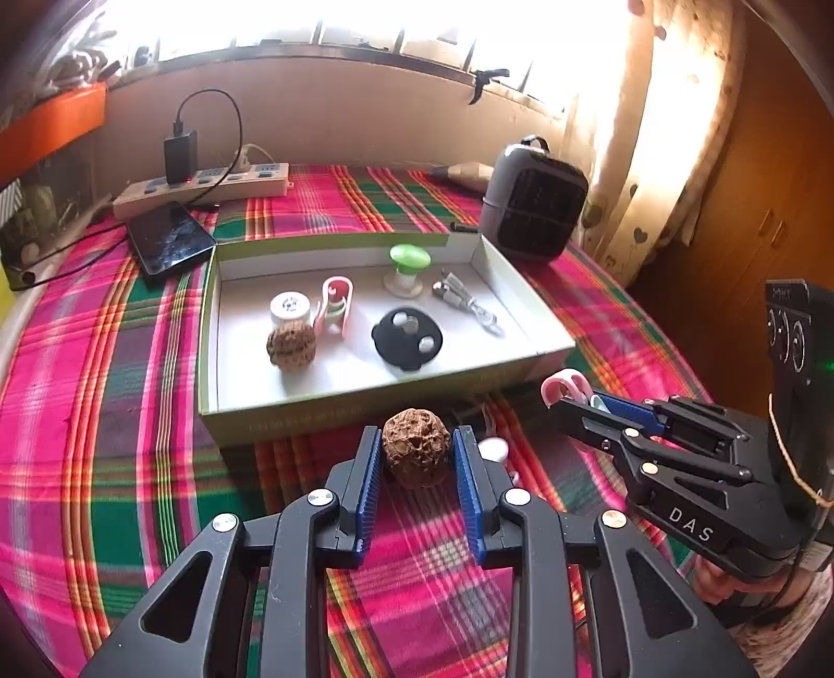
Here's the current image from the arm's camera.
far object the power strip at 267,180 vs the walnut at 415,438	power strip
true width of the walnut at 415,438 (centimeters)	2.3
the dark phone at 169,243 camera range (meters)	0.226
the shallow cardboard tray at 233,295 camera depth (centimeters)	21.3
